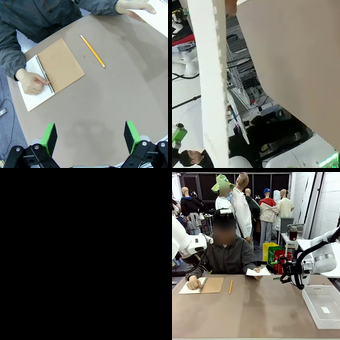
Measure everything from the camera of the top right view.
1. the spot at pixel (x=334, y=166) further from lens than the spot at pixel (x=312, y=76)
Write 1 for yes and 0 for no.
1
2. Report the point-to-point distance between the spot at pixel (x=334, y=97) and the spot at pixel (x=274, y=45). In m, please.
0.232 m
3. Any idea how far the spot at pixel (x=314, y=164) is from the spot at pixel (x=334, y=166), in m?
0.070 m
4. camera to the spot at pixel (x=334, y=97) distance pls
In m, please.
0.419 m
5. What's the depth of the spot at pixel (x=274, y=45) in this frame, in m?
0.598 m
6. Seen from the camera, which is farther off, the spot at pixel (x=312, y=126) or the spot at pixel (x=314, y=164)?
the spot at pixel (x=314, y=164)
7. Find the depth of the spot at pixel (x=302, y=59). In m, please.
0.483 m
